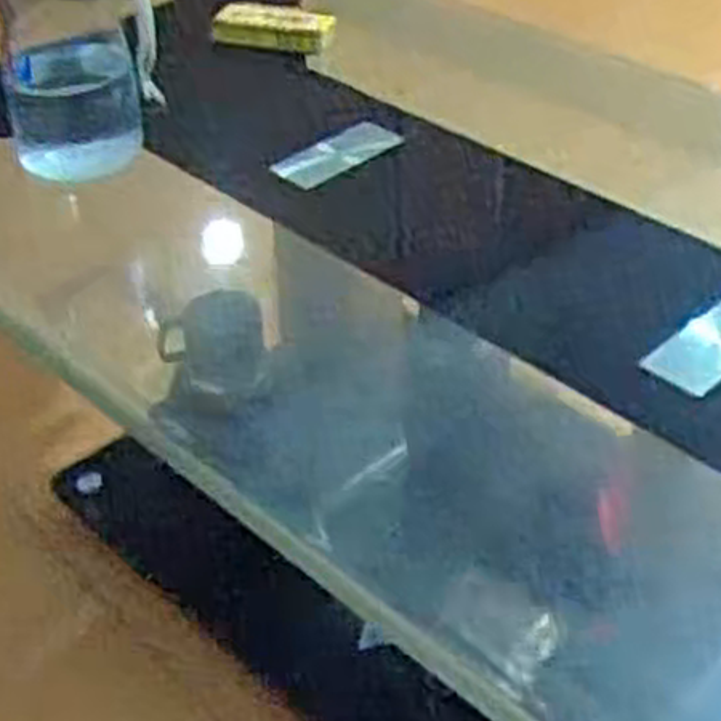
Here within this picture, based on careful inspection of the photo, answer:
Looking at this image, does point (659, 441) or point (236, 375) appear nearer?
point (659, 441)

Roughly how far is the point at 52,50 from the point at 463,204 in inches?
15.41

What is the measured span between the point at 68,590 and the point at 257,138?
505 mm

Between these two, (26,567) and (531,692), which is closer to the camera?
(531,692)

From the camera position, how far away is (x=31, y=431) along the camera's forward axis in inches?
56.40

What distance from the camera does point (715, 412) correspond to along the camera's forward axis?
33.98 inches

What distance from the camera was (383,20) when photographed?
1.394 metres

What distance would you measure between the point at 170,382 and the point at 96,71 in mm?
287

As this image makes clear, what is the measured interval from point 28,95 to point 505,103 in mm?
606

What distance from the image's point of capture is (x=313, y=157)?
3.850ft

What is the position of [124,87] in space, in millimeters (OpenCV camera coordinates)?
(-213, -247, 1134)

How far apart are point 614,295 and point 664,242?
62 millimetres

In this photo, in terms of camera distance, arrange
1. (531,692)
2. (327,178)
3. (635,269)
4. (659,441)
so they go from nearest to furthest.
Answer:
(531,692), (659,441), (635,269), (327,178)

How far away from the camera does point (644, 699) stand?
2.222 ft

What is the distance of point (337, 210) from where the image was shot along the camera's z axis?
1134 mm

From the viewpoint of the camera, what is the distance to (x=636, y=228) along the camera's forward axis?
1.036 m

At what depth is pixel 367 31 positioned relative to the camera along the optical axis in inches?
55.44

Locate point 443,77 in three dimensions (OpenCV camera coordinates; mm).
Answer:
(97, -331, 1476)

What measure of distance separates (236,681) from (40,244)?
0.464 m

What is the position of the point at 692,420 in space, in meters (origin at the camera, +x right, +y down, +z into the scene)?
(0.223, 0.040, 0.854)

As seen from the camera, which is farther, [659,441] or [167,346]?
[167,346]

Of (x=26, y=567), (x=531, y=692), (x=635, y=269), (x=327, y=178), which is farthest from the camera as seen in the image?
(x=26, y=567)

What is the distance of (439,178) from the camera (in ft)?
3.729
